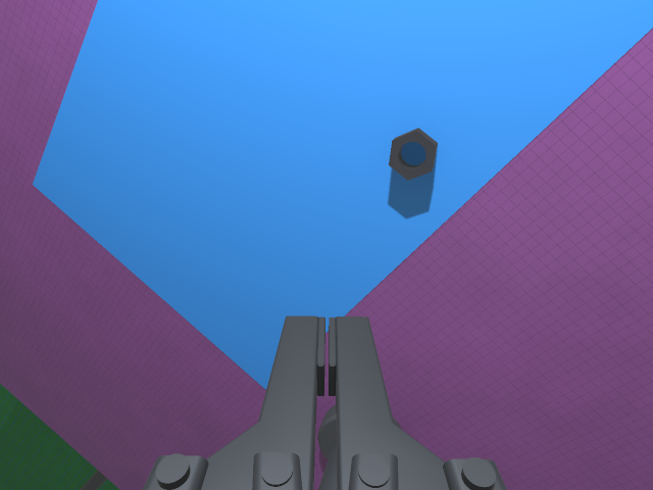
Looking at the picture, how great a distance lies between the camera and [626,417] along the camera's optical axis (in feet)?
1.131

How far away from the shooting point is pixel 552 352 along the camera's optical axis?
0.344 metres

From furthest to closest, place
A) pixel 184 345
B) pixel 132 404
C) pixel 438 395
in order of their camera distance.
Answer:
pixel 132 404, pixel 184 345, pixel 438 395

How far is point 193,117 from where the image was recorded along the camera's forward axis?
36.5 cm

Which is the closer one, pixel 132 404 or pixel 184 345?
pixel 184 345

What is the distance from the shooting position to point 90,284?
48.6 cm

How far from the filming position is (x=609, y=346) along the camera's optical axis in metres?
0.328

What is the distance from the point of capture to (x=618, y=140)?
0.276m

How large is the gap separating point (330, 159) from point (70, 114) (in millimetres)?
267

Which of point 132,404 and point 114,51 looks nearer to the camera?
point 114,51

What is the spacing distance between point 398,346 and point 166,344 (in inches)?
10.72

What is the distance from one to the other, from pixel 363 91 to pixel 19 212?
424 millimetres

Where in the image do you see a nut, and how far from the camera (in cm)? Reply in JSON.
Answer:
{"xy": [405, 166], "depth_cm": 31.2}

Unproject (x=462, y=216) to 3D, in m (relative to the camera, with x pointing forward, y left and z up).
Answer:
(0.326, -0.107, 0.022)

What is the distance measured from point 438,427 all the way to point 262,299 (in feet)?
0.704

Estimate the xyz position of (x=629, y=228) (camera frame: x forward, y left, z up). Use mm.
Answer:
(293, -215, 12)

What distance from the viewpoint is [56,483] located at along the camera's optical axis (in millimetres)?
2070

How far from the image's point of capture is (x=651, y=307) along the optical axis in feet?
1.011
